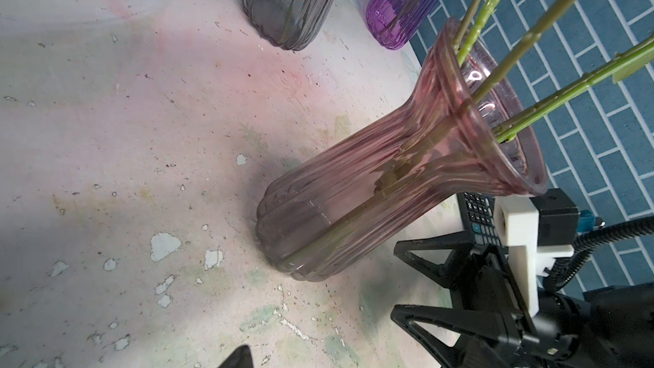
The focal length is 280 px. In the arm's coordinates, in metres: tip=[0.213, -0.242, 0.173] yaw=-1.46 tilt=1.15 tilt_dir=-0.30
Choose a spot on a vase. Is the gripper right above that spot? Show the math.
Vase: pixel (381, 177)
Going straight down, the gripper lands at: (204, 364)
Gap right in the image ~ 0.043 m
Gap up in the image ~ 0.097 m
Image right, in the arm's axes = (cos(yaw), sin(yaw)) = (cos(-1.46), sin(-1.46)) = (0.111, -0.994)
Image up, in the arm's axes = (-sin(yaw), cos(yaw)) = (0.994, 0.111)
Move = gap right * image right + gap up * image up = 0.043 * (0.111, -0.994) + 0.097 * (0.994, 0.111) = (0.101, -0.032) m
New position = tip + move = (0.213, -0.242) + (0.101, -0.032) = (0.314, -0.274) m
Length of the move = sqrt(0.101**2 + (-0.032)**2) = 0.106 m
Lined up (within 0.02 m)? 0.106 >= 0.02, so no
